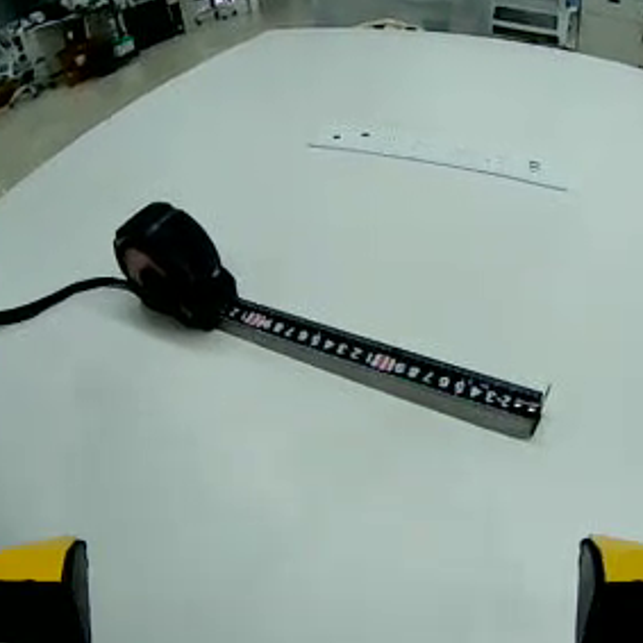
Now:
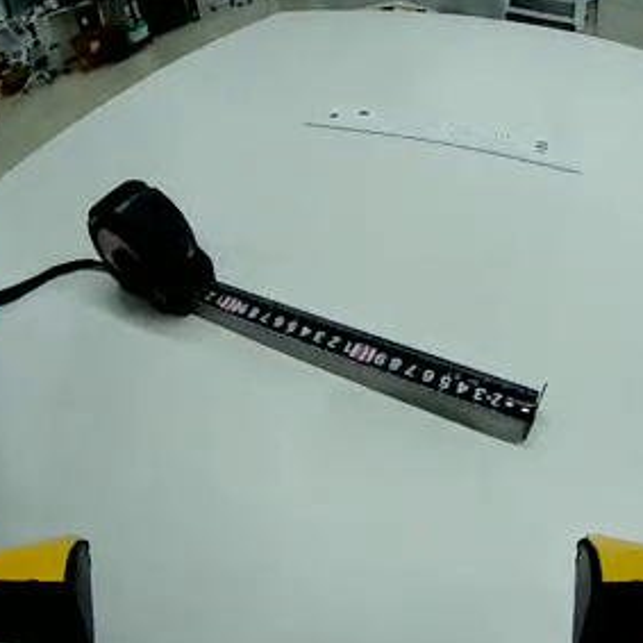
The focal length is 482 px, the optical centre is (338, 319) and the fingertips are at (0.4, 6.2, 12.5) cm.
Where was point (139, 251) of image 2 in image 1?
[166, 269]
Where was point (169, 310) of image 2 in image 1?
[194, 324]
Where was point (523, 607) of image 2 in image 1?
[523, 603]
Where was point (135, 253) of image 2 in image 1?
[162, 271]
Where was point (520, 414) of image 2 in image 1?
[527, 413]
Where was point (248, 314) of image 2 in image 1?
[273, 329]
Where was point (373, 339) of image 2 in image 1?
[393, 350]
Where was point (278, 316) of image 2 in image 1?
[302, 331]
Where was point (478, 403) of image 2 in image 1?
[490, 405]
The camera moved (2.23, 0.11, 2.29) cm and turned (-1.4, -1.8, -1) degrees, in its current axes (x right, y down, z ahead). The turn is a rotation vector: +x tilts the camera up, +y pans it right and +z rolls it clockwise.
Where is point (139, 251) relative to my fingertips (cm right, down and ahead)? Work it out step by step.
In image 1: (166, 269)
Lens distortion: too large to triangulate
Depth ≈ 29.2 cm
Right of the camera ≈ -12.9 cm
Down from the camera ≈ -4.4 cm
Offset = (right, down, depth) - fingertips = (-12.9, -4.4, 29.2) - (0.4, 6.2, 12.5) = (-13.3, -10.6, 16.7) cm
Between the fingers? no
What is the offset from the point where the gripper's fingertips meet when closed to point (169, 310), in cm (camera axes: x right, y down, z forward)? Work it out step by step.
In image 1: (194, 324)
Lens distortion: small
Corrected for the turn = (194, 324) rotated by (1.4, 1.8, 1) degrees = (210, 310)
Parallax in x = 210 - 169 = 41 px
Pixels from centre = 210 - 338 = -128 px
Depth = (focal length * move right - pixels from centre * move ahead) / parallax = (482 * 2.23 - (-128) * 2.29) / 41 = (1074.86 - (-293.12)) / 41 = 1367.98 / 41 = 33.4 cm
Right of the camera ≈ -12.3 cm
Down from the camera ≈ -0.7 cm
Offset = (right, down, depth) - fingertips = (-12.3, -0.7, 33.4) - (0.4, 6.2, 12.5) = (-12.7, -6.9, 20.9) cm
Between the fingers? no
